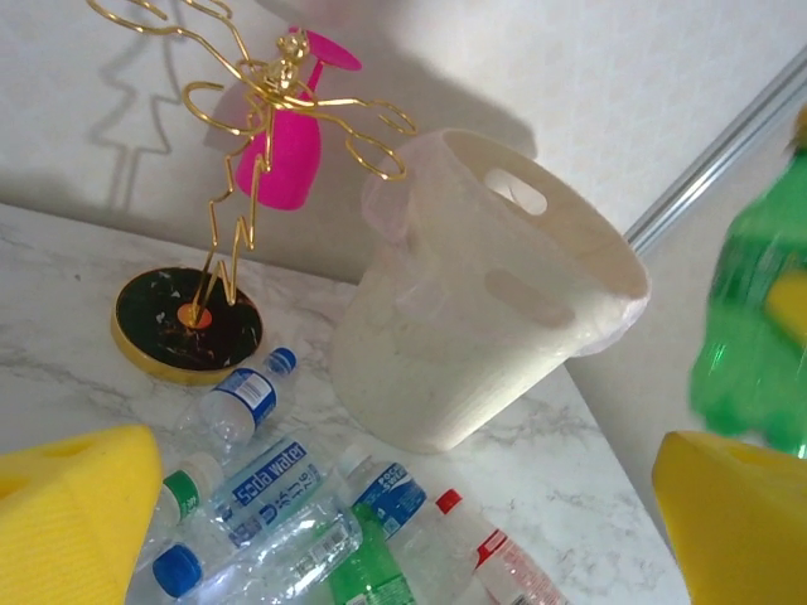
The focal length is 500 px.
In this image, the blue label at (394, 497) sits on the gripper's left.
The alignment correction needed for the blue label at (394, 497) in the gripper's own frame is 1 centimeter left and 31 centimeters down.
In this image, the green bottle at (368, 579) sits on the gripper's left.
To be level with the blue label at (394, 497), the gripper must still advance 24 centimeters.
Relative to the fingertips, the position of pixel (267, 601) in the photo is lower.
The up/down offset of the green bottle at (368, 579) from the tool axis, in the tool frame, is 32 centimeters down.
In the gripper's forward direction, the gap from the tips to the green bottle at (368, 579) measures 16 centimeters.
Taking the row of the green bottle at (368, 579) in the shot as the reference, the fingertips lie above it.
